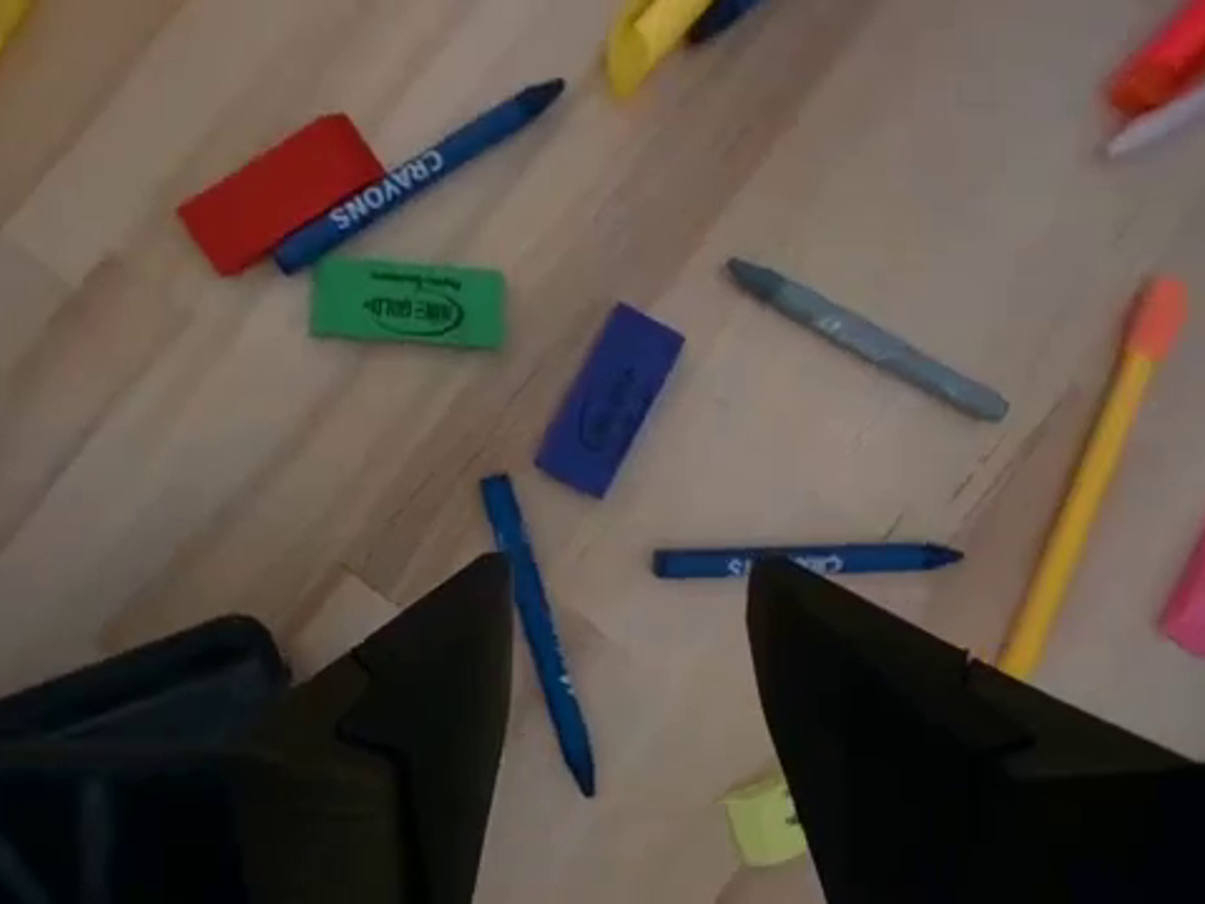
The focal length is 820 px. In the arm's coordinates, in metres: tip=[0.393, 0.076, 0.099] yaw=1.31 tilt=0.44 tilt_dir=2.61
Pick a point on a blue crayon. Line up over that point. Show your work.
Blue crayon: pixel (543, 636)
Where the gripper would land: (558, 561)
Gap right in the image ≈ -0.004 m
Gap up in the image ≈ -0.020 m
Image right, in the arm's axes = (cos(yaw), sin(yaw)) = (cos(1.31), sin(1.31)) = (0.258, 0.966)
Image up, in the arm's axes = (-sin(yaw), cos(yaw)) = (-0.966, 0.258)
Move = gap right × image right + gap up × image up = -0.004 × (0.258, 0.966) + (-0.020) × (-0.966, 0.258) = (0.018, -0.009) m
Goal = tip + move = (0.393, 0.076) + (0.018, -0.009) = (0.411, 0.067) m
Length of the move = √(0.018² + (-0.009)²) = 0.02012 m
Already lined up (within 0.02 m)? 0.02012 ≥ 0.02, so no
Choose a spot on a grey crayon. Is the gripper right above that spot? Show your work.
Grey crayon: pixel (864, 340)
Where the gripper would land: (558, 561)
Gap right in the image ≈ 0.084 m
Gap up in the image ≈ 0.060 m
Image right, in the arm's axes = (cos(yaw), sin(yaw)) = (cos(1.31), sin(1.31)) = (0.258, 0.966)
Image up, in the arm's axes = (-sin(yaw), cos(yaw)) = (-0.966, 0.258)
Move = gap right × image right + gap up × image up = 0.084 × (0.258, 0.966) + 0.060 × (-0.966, 0.258) = (-0.036, 0.097) m
Goal = tip + move = (0.393, 0.076) + (-0.036, 0.097) = (0.357, 0.173) m
Length of the move = √((-0.036)² + 0.097²) = 0.103 m
Lined up (within 0.02 m)? 0.103 ≥ 0.02, so no
